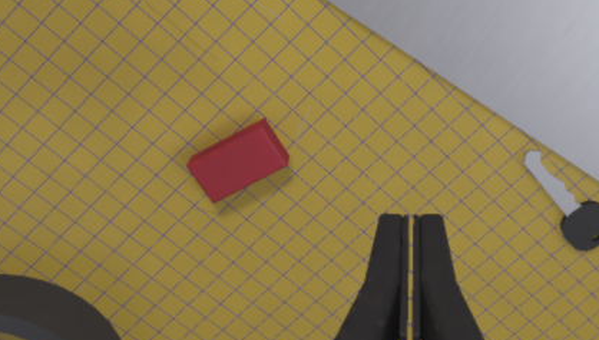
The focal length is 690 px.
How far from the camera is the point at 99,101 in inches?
10.65

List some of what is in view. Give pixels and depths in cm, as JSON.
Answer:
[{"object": "block", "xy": [238, 161], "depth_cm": 26.4}, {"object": "key", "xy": [575, 213], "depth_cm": 27.2}]

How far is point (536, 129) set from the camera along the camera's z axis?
0.26 meters

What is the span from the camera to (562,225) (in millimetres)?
275

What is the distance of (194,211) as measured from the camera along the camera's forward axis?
0.29 meters

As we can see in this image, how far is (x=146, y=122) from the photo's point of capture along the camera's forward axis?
0.895ft

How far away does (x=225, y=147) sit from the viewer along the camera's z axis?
0.863 feet

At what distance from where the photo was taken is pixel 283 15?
9.86 inches

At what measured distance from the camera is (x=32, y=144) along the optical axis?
0.28 metres
